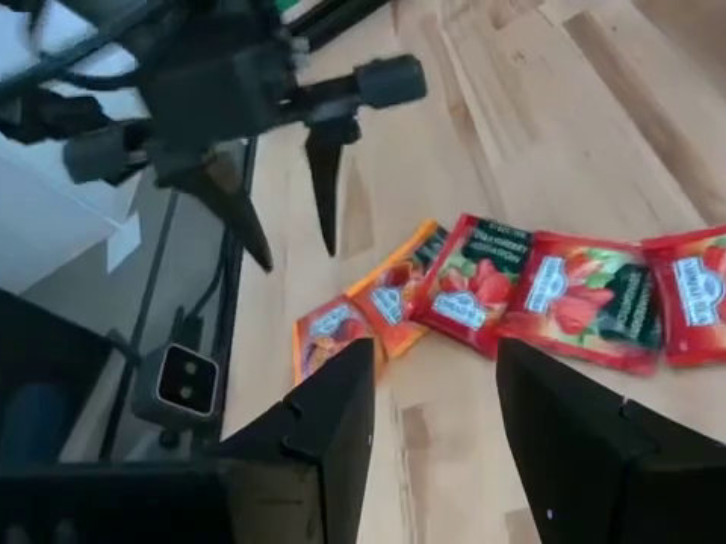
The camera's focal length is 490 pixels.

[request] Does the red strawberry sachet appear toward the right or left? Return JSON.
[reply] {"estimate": "right"}
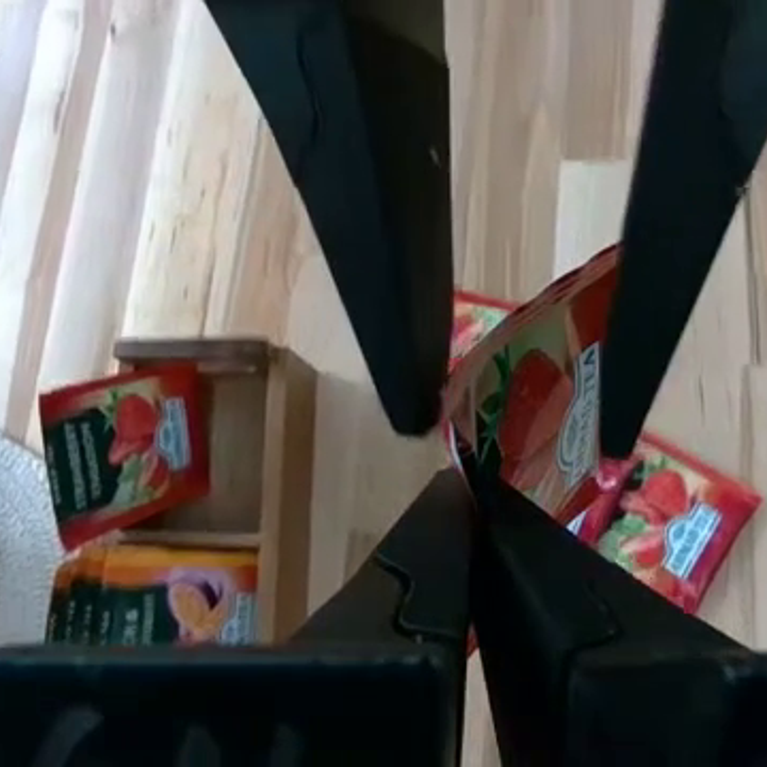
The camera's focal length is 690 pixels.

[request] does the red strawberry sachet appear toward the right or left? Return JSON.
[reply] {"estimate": "left"}
